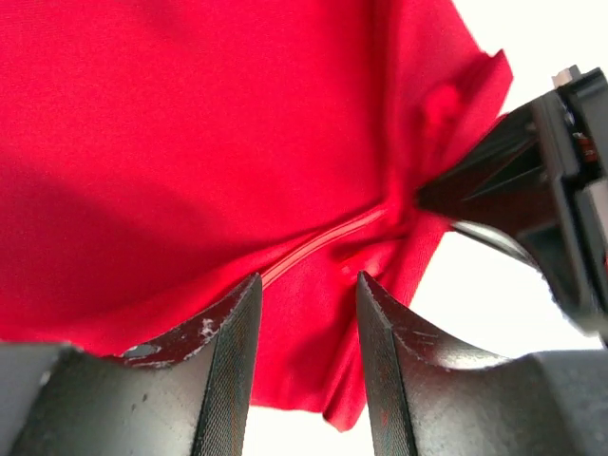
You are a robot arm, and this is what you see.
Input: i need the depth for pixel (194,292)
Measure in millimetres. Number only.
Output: 170
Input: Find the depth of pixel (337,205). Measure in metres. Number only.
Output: 0.200
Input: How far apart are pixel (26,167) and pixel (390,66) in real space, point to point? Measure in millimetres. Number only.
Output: 170
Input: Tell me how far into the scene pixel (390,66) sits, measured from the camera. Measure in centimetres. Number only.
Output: 19.3
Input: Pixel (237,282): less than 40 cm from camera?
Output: yes
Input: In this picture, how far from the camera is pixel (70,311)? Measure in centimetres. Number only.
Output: 15.1
